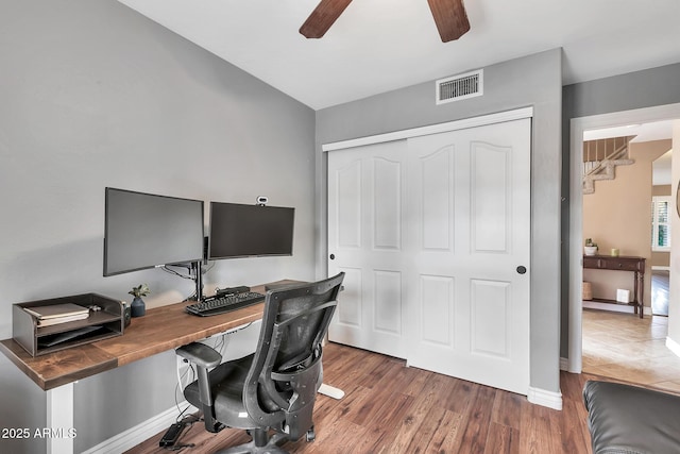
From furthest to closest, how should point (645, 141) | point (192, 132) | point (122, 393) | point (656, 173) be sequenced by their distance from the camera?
point (656, 173)
point (645, 141)
point (192, 132)
point (122, 393)

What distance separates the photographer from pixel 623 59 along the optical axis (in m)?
2.19

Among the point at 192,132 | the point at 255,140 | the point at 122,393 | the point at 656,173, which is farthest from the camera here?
the point at 656,173

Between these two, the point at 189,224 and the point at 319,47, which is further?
the point at 319,47

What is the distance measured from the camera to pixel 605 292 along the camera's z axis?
4520 millimetres

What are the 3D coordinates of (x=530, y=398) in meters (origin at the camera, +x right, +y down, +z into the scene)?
(1.36, 1.22, 2.13)

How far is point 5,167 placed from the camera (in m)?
1.30

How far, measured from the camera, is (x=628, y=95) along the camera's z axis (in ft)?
7.81

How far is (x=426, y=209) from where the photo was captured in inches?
102

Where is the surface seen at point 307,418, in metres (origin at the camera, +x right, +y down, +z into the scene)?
(-0.15, 0.87, 1.37)

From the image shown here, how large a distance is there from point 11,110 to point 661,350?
519 cm

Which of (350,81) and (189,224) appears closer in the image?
(189,224)

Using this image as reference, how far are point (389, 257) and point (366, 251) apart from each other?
252mm

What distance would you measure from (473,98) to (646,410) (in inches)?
83.5

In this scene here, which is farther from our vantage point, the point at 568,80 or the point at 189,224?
the point at 568,80

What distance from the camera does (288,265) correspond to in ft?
9.37

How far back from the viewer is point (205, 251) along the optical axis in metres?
1.92

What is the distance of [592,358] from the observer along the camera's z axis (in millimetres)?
2801

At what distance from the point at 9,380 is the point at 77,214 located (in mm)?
760

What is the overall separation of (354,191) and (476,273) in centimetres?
136

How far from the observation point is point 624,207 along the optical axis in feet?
14.6

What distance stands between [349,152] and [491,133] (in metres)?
1.31

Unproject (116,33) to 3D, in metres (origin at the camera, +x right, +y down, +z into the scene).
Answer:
(-1.23, -1.07, 1.65)
